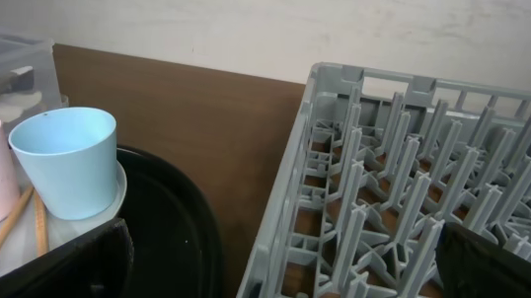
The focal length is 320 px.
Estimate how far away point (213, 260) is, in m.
0.26
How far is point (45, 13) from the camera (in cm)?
69.9
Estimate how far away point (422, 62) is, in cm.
56.6
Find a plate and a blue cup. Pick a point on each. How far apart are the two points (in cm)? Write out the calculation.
Plate: at (19, 252), depth ≈ 26.4 cm
Blue cup: at (62, 141), depth ≈ 28.9 cm
Gap across the image ≈ 9.2 cm
Depth gap = 28.9 − 26.4 = 2.5 cm
Total distance = √(gap across the image² + depth gap²) = √(9.2² + 2.5²) = 9.5 cm
